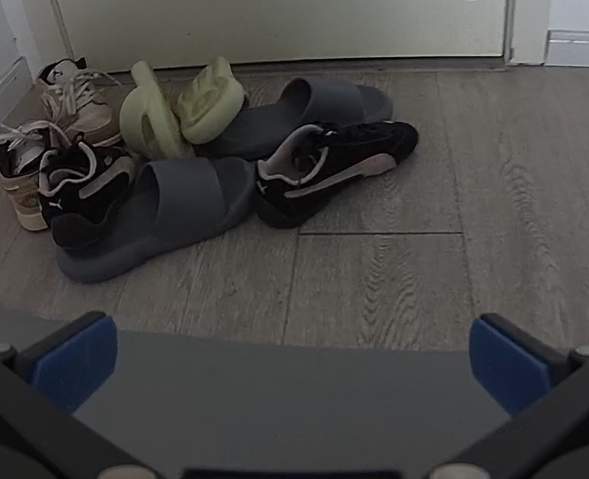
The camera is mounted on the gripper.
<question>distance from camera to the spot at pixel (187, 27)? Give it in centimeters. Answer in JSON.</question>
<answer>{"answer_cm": 91.4}</answer>
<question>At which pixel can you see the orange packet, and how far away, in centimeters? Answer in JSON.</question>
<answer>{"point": null, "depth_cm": null}</answer>
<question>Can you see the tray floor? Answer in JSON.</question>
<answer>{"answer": false}</answer>
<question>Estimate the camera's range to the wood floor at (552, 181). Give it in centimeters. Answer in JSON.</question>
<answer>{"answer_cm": 68.4}</answer>
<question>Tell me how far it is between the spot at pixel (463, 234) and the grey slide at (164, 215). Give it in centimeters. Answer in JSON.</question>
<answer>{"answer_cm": 34.7}</answer>
